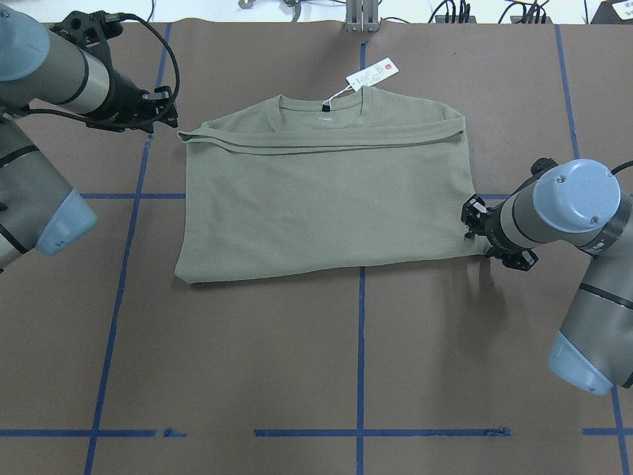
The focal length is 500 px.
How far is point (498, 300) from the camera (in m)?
0.83
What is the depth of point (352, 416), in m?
0.77
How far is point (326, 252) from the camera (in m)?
0.83
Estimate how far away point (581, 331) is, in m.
0.56
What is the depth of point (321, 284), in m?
0.84
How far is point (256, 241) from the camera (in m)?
0.84
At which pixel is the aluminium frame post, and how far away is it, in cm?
(361, 16), 99.1 cm
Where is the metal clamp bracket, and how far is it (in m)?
(296, 5), 1.189 m
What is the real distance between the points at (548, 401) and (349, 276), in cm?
37.3
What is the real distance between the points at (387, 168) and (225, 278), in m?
0.34
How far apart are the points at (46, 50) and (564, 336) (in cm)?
64.0
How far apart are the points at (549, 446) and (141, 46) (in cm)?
106.3
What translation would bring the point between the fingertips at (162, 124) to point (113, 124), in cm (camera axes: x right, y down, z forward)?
-1.0, 3.6, -13.5
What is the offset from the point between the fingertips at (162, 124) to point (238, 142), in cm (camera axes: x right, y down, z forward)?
9.5, 0.4, 10.8
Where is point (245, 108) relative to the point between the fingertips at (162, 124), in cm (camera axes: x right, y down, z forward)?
9.7, -6.9, 14.7
